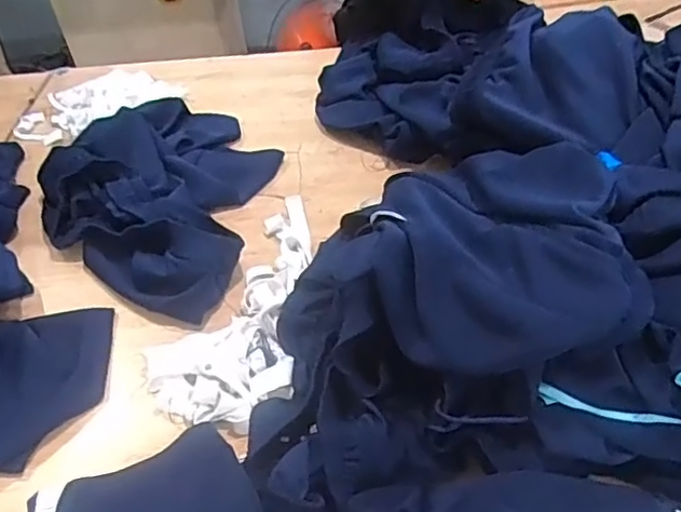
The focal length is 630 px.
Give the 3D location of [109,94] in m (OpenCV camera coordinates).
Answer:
(-0.380, -0.265, 1.027)

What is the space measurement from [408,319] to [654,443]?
0.712 feet

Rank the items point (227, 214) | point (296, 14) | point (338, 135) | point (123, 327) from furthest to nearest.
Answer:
point (296, 14), point (338, 135), point (227, 214), point (123, 327)

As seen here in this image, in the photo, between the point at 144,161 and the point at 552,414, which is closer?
the point at 552,414

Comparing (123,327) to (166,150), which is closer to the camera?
(123,327)

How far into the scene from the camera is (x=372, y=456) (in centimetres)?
52.3

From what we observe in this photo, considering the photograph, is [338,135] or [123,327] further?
[338,135]

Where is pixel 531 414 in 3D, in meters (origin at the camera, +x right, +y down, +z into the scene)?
(0.149, 0.123, 0.489)

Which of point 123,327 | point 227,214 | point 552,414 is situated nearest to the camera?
point 552,414

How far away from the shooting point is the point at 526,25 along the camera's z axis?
68.5cm

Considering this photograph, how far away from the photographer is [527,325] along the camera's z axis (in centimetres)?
49.2

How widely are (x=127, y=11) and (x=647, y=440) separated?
1976mm

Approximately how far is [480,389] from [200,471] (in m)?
0.25

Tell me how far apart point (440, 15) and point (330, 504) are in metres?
0.79

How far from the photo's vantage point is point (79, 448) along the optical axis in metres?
0.59

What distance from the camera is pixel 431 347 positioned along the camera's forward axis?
0.53 m

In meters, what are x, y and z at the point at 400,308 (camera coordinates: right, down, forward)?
(0.052, 0.045, 0.540)

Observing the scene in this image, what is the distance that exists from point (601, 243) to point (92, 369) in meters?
0.51

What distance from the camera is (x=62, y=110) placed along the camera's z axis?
101.0 centimetres

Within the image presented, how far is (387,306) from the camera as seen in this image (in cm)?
54.3

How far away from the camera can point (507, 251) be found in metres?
0.51

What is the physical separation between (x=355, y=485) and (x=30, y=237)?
56.9 cm

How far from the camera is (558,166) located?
0.54m
